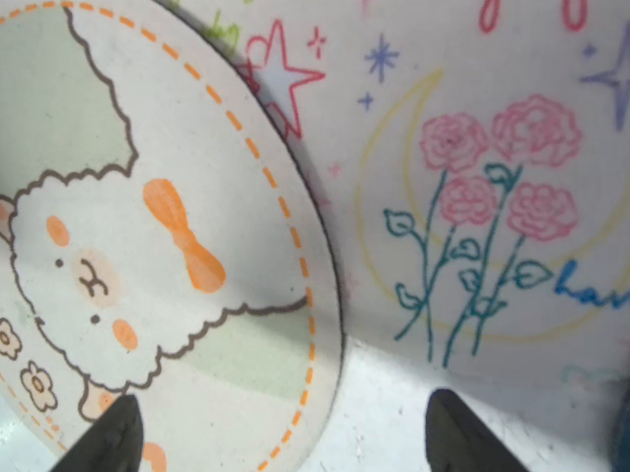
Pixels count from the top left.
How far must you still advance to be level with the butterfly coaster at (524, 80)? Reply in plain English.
2.3 cm or so.
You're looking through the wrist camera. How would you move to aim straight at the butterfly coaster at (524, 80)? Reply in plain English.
Move 5.0 cm to the right and 6.8 cm up.
